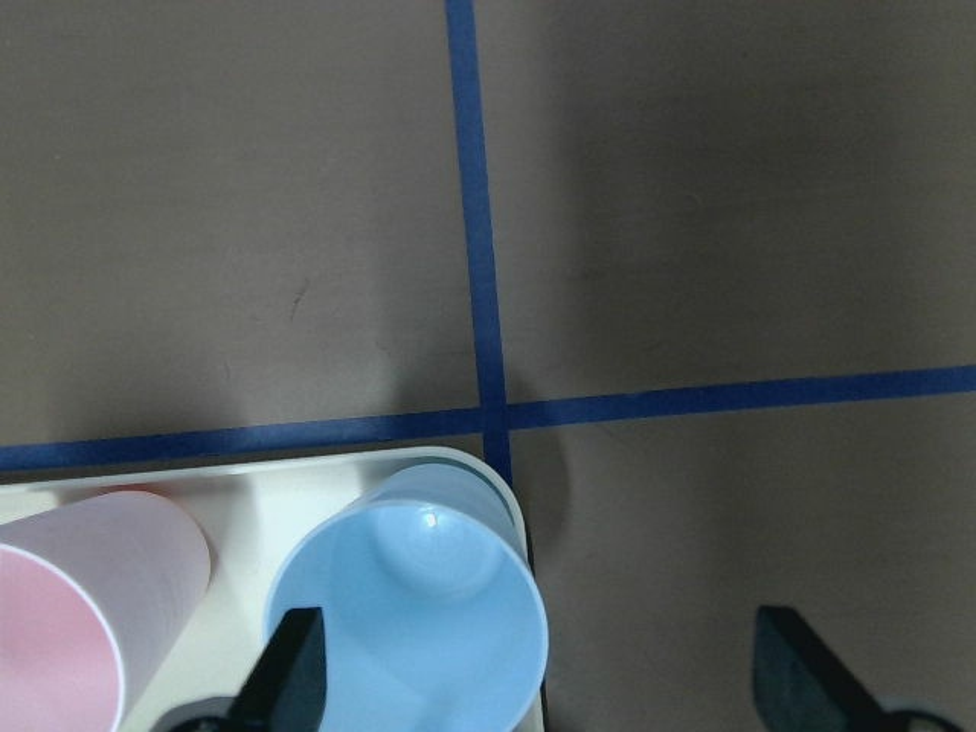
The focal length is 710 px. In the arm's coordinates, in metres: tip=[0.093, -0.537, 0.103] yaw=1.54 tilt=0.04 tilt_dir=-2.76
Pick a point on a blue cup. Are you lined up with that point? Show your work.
Blue cup: pixel (418, 575)
Going straight down, the gripper lands at: (531, 498)
Gap right in the image ≈ -0.043 m
Gap up in the image ≈ -0.029 m
Image right, in the arm's axes = (cos(yaw), sin(yaw)) = (cos(1.54), sin(1.54)) = (0.031, 1.000)
Image up, in the arm's axes = (-sin(yaw), cos(yaw)) = (-1.000, 0.031)
Move = gap right * image right + gap up * image up = -0.043 * (0.031, 1.000) + (-0.029) * (-1.000, 0.031) = (0.028, -0.044) m
New position = tip + move = (0.093, -0.537) + (0.028, -0.044) = (0.121, -0.581) m
Length of the move = sqrt(0.028^2 + (-0.044)^2) = 0.052 m
Lined up (within 0.02 m)? 0.052 >= 0.02, so no
